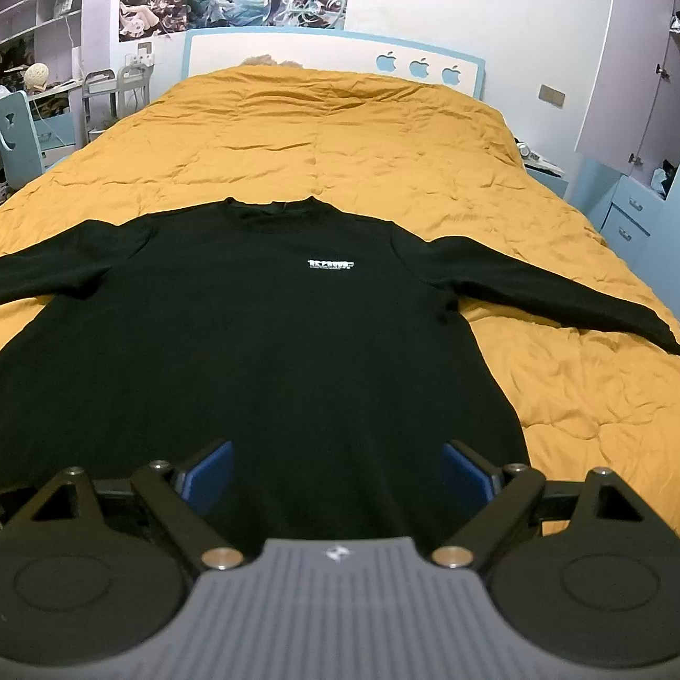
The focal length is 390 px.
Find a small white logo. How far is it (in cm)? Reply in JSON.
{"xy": [330, 265], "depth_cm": 56.6}
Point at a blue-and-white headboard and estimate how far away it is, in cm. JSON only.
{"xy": [333, 53], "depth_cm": 152.3}
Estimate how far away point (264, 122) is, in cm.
126.8
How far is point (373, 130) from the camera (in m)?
1.314
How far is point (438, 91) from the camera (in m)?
1.496
